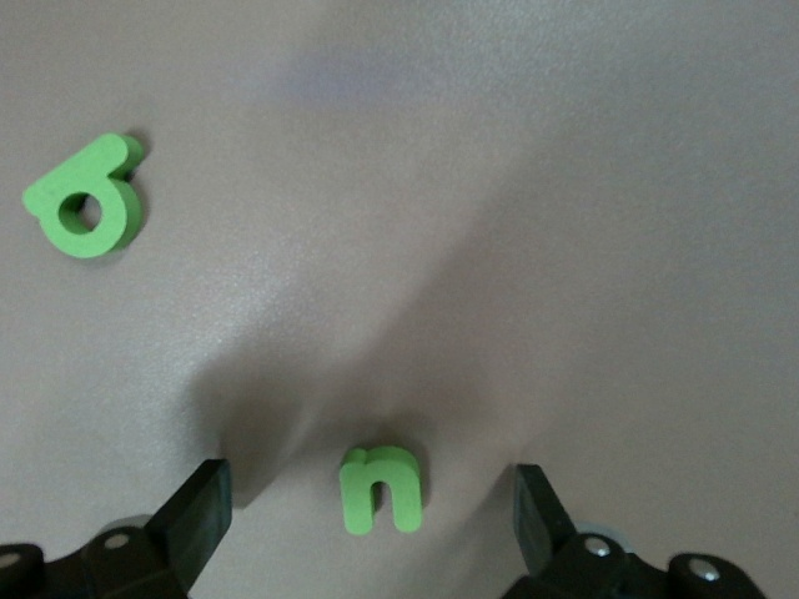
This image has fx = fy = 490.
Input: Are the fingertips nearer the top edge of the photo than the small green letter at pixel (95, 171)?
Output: no
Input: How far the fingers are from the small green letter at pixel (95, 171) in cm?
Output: 12.6
